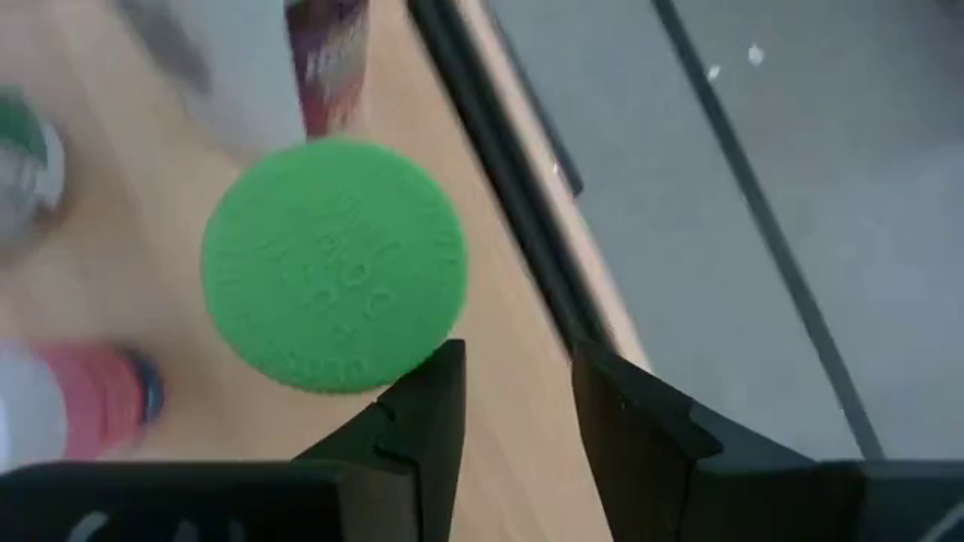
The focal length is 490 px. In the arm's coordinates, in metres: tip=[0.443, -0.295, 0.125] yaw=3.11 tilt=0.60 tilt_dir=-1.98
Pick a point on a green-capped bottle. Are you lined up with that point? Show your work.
Green-capped bottle: pixel (335, 267)
Where the gripper would land if it went straight down: (458, 361)
Offset right in the image ≈ -0.041 m
Offset up in the image ≈ 0.014 m
Image right, in the arm's axes = (cos(yaw), sin(yaw)) = (cos(3.11), sin(3.11)) = (-1.000, 0.032)
Image up, in the arm's axes = (-sin(yaw), cos(yaw)) = (-0.032, -1.000)
Move = offset right · image right + offset up · image up = -0.041 · (-1.000, 0.032) + 0.014 · (-0.032, -1.000) = (0.041, -0.015) m
New position = tip + move = (0.443, -0.295) + (0.041, -0.015) = (0.484, -0.310) m
Length of the move = √(0.041² + (-0.015)²) = 0.044 m
Lined up (within 0.02 m)? 0.044 ≥ 0.02, so no
